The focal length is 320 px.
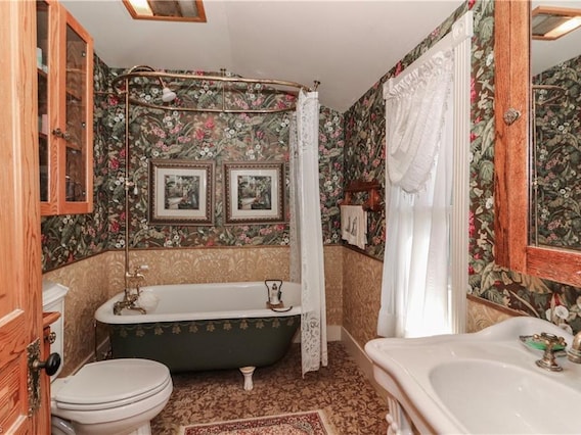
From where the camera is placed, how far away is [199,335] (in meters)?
2.20

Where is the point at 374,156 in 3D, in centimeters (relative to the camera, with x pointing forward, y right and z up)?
(242, 64, 46)

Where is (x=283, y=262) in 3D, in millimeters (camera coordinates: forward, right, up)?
(3140, -67, -450)

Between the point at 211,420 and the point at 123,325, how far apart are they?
0.84m

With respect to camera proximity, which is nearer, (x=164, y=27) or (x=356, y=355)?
(x=164, y=27)

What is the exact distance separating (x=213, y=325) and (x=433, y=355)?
62.7 inches

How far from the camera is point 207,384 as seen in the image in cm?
236

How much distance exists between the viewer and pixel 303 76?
2.63 m

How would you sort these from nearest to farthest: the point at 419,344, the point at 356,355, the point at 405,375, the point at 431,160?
1. the point at 405,375
2. the point at 419,344
3. the point at 431,160
4. the point at 356,355

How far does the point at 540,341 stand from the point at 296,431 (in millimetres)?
1483

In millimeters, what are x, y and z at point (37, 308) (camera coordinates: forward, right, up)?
(850, -684, -247)

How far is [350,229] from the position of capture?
2839 millimetres

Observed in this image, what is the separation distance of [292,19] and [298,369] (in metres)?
2.52

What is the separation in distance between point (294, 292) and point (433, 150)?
5.71 ft

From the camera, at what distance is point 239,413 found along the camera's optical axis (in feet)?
6.73

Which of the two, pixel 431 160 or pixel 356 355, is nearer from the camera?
pixel 431 160

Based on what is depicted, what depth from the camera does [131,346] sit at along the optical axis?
2.14 metres

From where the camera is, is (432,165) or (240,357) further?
(240,357)

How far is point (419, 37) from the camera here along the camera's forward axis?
182 centimetres

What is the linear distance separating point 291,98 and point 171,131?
1195 mm

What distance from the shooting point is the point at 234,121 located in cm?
305

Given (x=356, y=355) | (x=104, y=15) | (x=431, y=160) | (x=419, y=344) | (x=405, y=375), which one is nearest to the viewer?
(x=405, y=375)

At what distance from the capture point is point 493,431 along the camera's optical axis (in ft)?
2.85
